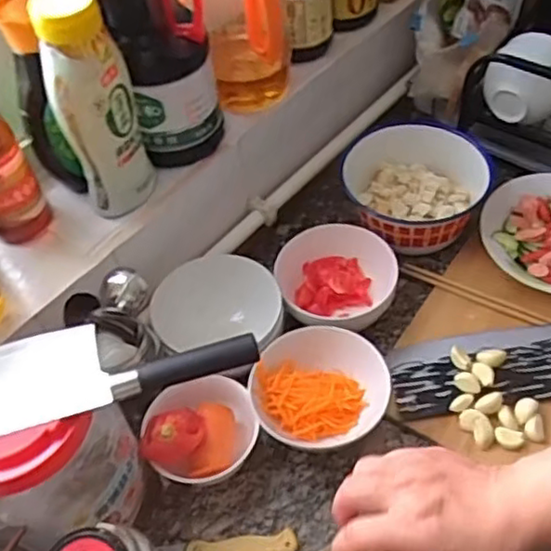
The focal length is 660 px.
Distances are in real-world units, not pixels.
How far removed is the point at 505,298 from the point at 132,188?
1.388 ft

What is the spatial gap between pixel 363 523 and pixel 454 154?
0.520 metres

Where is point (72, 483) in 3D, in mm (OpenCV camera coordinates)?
(-167, 174, 573)

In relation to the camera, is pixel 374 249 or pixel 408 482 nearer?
pixel 408 482

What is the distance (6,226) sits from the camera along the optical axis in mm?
661

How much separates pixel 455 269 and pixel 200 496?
1.251 feet

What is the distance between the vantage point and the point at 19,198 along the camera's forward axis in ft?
2.106

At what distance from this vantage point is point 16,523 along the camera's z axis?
535mm

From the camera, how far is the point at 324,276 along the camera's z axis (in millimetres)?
757

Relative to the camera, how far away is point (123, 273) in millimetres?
661

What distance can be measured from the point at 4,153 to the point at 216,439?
0.328 metres

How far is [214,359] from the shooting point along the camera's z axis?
0.532 m

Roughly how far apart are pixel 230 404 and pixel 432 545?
0.986 ft

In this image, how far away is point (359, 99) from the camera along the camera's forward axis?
3.040 ft

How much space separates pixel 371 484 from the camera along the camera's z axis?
0.454 meters

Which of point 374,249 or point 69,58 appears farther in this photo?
point 374,249

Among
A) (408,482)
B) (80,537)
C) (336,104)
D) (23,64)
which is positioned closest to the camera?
(408,482)

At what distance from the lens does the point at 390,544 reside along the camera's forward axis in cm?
42.5

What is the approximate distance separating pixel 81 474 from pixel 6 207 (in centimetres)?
25.4

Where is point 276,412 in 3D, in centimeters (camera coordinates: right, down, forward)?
(0.3, 13.4, 65.4)

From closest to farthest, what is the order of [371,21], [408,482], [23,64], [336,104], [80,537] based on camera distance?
[408,482] < [80,537] < [23,64] < [371,21] < [336,104]

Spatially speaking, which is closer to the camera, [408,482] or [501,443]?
[408,482]

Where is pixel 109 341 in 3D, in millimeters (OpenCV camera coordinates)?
(-151, 61, 631)
